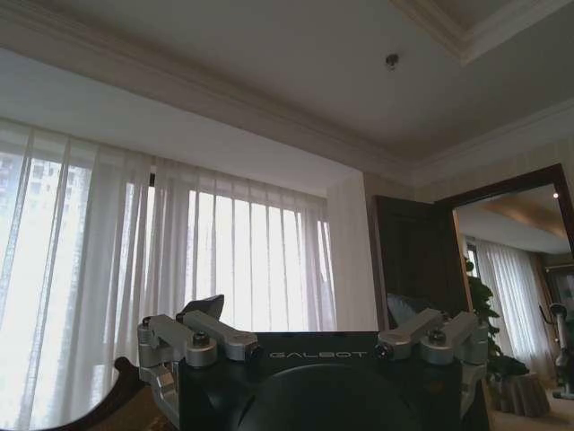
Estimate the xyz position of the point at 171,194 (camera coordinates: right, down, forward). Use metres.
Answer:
(-0.884, -0.186, 2.677)

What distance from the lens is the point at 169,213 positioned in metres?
2.63

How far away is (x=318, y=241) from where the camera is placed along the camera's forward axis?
3.50 metres

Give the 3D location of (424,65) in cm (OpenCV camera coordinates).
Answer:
(74.1, -83.8, 191.9)

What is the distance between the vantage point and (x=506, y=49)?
180.8 cm

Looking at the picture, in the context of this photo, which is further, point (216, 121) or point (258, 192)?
point (258, 192)

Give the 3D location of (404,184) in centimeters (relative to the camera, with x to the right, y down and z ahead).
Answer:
(98.7, -29.4, 302.5)

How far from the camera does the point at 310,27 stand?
1.66 metres

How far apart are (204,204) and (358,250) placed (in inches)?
49.31

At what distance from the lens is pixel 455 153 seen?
2.87m

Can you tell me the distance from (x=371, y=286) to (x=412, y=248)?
42.1 cm

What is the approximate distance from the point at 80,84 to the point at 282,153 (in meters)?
1.22

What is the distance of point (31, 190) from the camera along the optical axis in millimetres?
2100

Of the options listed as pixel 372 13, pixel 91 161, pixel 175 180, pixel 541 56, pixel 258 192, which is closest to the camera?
pixel 372 13

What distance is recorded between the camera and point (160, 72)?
71.68 inches

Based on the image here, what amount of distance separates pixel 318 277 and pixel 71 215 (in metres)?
2.11

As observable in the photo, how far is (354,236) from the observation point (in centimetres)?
268.8

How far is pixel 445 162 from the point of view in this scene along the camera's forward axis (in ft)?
9.60

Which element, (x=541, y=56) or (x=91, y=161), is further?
(x=91, y=161)

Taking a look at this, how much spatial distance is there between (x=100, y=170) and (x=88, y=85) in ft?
2.70

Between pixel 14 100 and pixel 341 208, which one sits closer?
pixel 14 100

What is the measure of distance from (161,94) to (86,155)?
89.0cm

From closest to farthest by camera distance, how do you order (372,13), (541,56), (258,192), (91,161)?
(372,13)
(541,56)
(91,161)
(258,192)
